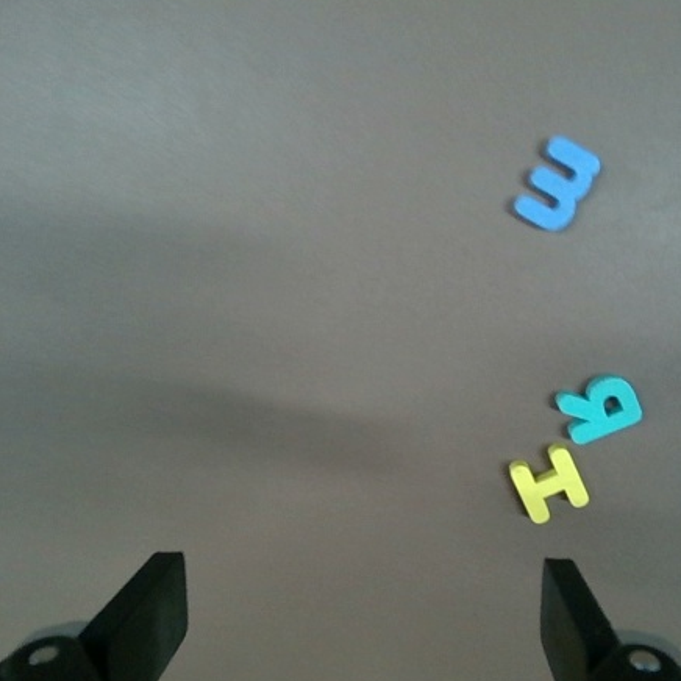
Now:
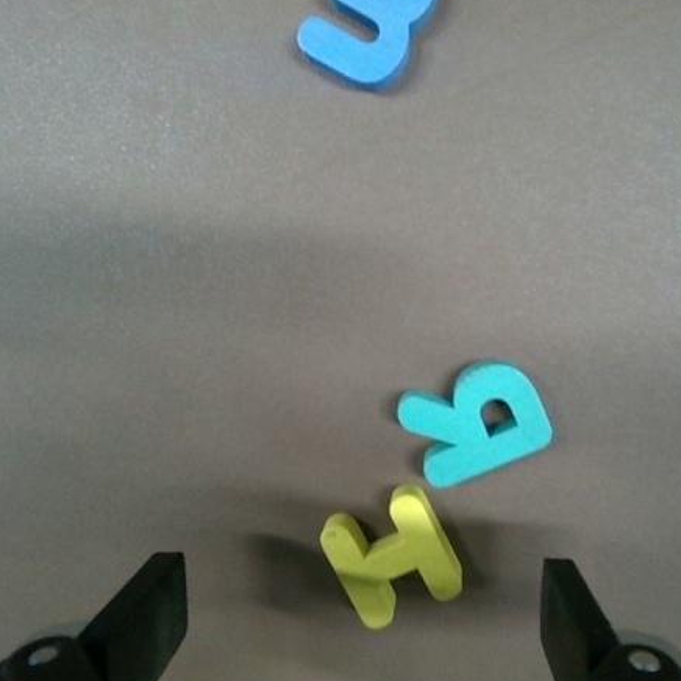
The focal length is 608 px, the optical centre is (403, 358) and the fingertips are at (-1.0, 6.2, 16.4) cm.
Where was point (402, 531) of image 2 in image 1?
[556, 468]
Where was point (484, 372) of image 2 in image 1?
[606, 381]
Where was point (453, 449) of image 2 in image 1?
[587, 423]
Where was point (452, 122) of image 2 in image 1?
[594, 246]
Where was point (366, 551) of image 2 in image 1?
[535, 480]
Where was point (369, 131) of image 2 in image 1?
[546, 251]
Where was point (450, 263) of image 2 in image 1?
[588, 322]
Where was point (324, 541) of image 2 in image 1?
[512, 473]
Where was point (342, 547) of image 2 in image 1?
[523, 477]
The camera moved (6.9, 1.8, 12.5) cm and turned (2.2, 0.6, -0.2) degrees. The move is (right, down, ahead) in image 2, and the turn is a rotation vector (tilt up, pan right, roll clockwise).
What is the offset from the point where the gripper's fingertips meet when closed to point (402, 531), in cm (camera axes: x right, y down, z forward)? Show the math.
Match in image 1: (556, 468)
Lens distortion: small
Corrected for the turn = (556, 468) rotated by (-2.2, -0.6, 0.2) degrees = (550, 493)
Parallax in x = 550 - 402 = 148 px
Pixels from centre = 550 - 403 = 147 px
Depth = (focal length * move right - pixels from centre * move ahead) / parallax = (608 * 6.9 - 147 * 12.5) / 148 = (4195.2 - 1837.5) / 148 = 2357.7 / 148 = 15.9 cm
Right of the camera = (x - centre x) * depth / focal length = (402 - 403) * 15.9 / 608 = 0.0 cm
Down from the camera = (y - centre y) * depth / focal length = (531 - 358) * 15.9 / 608 = 4.5 cm
Offset = (right, down, depth) - fingertips = (0.0, 4.5, 15.9) - (-1.0, 6.2, 16.4) = (1.0, -1.7, -0.5) cm
Would closing now pinch that exact spot? maybe
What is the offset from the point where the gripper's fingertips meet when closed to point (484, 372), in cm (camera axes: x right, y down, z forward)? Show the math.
Match in image 1: (606, 381)
Lens distortion: small
Corrected for the turn = (606, 381) rotated by (-2.2, -0.6, 0.2) degrees = (599, 405)
Parallax in x = 599 - 484 = 115 px
Pixels from centre = 599 - 403 = 196 px
Depth = (focal length * move right - pixels from centre * move ahead) / parallax = (608 * 6.9 - 196 * 12.5) / 115 = (4195.2 - 2450) / 115 = 1745.2 / 115 = 15.2 cm
Right of the camera = (x - centre x) * depth / focal length = (484 - 403) * 15.2 / 608 = 2.0 cm
Down from the camera = (y - centre y) * depth / focal length = (372 - 358) * 15.2 / 608 = 0.3 cm
Offset = (right, down, depth) - fingertips = (2.0, 0.3, 15.2) - (-1.0, 6.2, 16.4) = (3.0, -5.9, -1.2) cm
Would closing now pinch that exact spot? no
